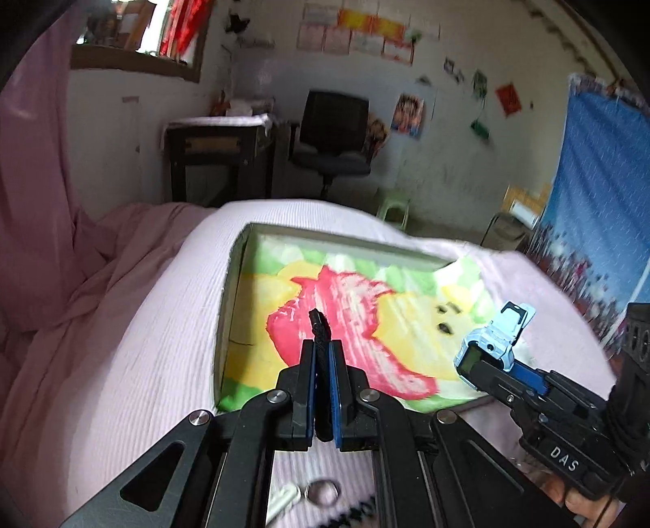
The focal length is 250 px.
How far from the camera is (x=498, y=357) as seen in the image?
13.6cm

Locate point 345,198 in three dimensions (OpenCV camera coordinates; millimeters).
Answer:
(209, -735, 2081)

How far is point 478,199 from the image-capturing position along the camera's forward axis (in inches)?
82.93

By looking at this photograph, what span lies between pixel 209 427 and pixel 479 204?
2.814 metres

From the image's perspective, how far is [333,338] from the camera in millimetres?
224

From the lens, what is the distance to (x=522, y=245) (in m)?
1.130

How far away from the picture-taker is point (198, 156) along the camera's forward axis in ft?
2.587

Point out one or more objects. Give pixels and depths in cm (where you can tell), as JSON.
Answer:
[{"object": "thin black cord", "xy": [320, 329]}, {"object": "fuzzy towel", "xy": [333, 308], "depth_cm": 25.6}, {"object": "bed cover", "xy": [134, 325], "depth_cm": 20.5}]

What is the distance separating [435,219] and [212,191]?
201.0 cm

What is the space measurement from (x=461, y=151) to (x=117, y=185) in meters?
2.495

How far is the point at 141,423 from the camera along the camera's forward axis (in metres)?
0.122

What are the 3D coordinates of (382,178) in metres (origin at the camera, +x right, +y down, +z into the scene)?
(0.534, -0.905, 1.997)

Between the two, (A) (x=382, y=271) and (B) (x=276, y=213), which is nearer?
(A) (x=382, y=271)

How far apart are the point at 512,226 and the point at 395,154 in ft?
3.765

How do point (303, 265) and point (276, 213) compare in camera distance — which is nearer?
point (303, 265)

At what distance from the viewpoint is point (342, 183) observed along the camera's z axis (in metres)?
2.002

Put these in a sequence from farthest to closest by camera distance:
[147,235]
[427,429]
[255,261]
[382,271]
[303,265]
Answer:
1. [147,235]
2. [382,271]
3. [303,265]
4. [255,261]
5. [427,429]

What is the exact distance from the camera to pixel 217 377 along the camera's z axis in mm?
135
